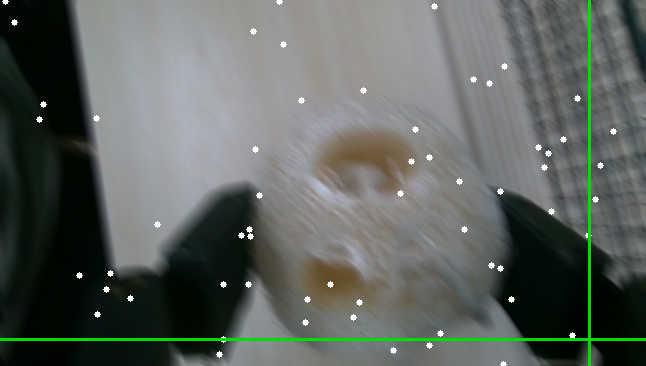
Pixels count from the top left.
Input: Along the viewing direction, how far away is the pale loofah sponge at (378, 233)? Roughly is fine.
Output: 7 centimetres
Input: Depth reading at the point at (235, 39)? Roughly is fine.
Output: 21 centimetres
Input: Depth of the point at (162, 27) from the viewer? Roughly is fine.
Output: 21 centimetres
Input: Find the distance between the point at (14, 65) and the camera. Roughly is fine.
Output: 30 centimetres
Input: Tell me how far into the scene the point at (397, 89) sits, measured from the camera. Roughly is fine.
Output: 20 centimetres
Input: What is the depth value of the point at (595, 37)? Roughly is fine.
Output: 20 centimetres
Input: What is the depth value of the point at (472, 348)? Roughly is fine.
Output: 19 centimetres
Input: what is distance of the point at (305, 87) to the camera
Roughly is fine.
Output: 21 centimetres
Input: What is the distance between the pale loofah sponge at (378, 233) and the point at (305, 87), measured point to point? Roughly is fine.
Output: 15 centimetres
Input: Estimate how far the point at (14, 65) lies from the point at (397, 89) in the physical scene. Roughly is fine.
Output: 31 centimetres
